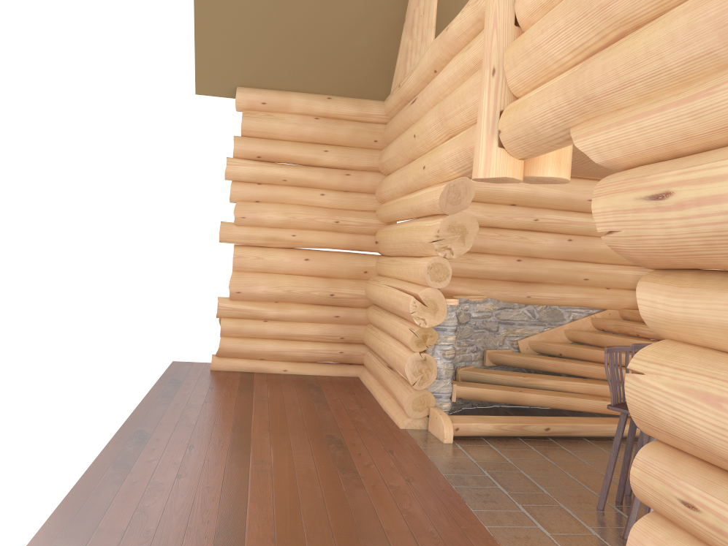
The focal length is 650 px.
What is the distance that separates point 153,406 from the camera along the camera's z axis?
755 centimetres

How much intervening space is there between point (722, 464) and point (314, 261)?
806cm

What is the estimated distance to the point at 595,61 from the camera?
3.55 m

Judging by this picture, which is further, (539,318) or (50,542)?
(539,318)

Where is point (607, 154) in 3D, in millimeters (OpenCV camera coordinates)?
(1296, -632, 3466)

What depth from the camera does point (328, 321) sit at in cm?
1027

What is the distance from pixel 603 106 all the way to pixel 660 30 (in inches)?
24.4

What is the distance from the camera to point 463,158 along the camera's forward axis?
588 cm

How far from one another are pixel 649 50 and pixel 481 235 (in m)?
5.64

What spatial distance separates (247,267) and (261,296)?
0.50 meters

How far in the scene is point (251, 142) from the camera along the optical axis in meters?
9.89

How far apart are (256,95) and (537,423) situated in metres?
6.23

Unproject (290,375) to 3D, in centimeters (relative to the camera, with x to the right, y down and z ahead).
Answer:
(-114, 159, 1008)

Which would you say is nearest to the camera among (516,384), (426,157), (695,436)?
(695,436)

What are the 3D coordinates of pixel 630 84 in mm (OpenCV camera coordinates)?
(1326, -939, 3236)

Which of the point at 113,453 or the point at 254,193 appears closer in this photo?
the point at 113,453

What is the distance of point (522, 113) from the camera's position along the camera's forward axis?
4.48 metres

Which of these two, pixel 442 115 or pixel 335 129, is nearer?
pixel 442 115

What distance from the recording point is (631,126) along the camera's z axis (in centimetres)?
318

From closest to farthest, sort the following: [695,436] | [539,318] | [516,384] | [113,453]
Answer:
[695,436], [113,453], [516,384], [539,318]

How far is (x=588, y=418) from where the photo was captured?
7.67m

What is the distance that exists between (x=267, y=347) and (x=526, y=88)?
6500 millimetres

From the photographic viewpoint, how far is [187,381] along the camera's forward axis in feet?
29.9
